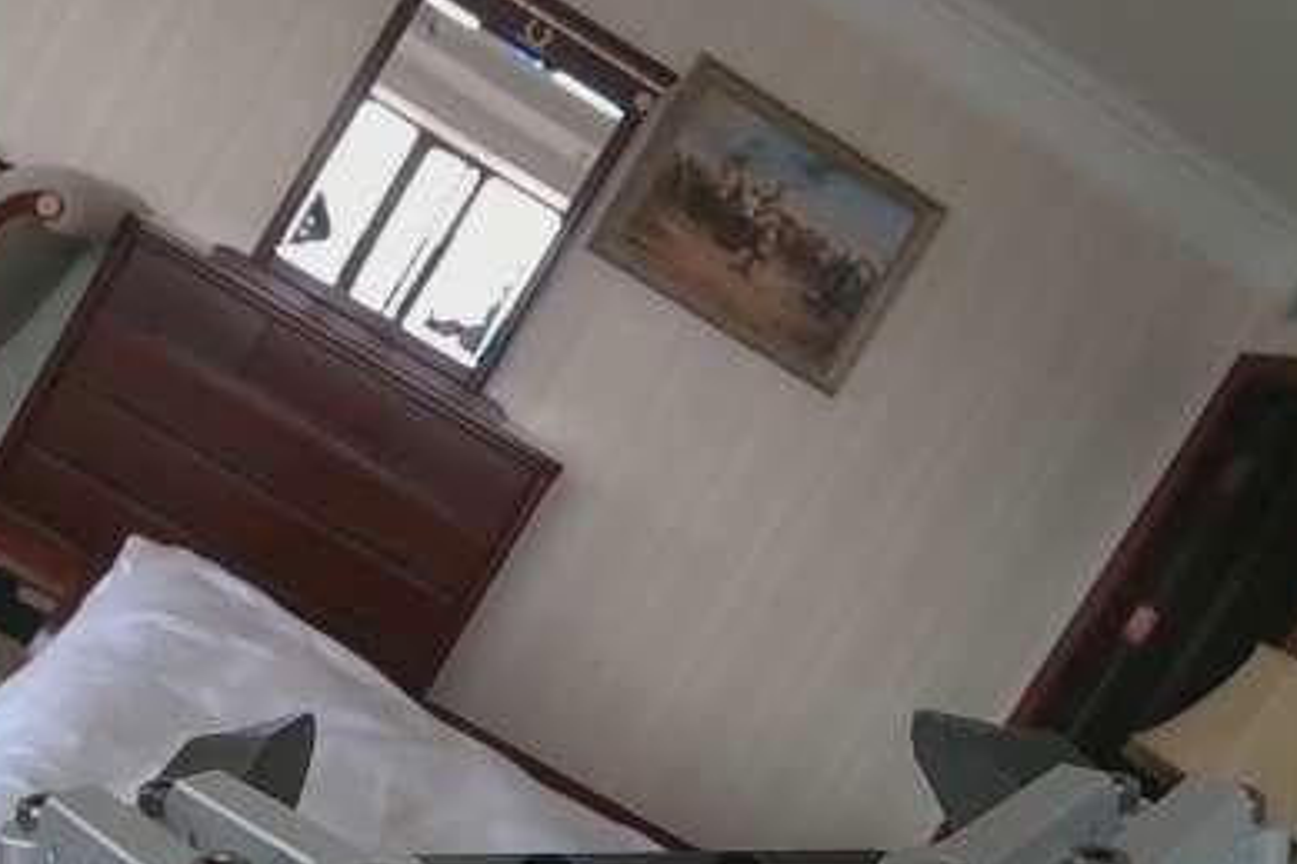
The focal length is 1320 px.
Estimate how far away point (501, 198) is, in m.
3.48
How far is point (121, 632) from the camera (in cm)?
136.0
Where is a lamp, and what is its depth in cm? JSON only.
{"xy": [1285, 728], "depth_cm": 238.8}
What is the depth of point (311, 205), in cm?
343.8
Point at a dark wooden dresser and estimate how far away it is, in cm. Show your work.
Position in the image: (211, 411)
Edge pixels: (62, 343), (481, 591)
Span in the image = √((481 − 62)² + (591 − 343)²) = 487 px
Physical span ≈ 112.6 cm
Depth = focal length × physical span ÷ span in the image = 1320 × 112.6 ÷ 487 = 305.2 cm
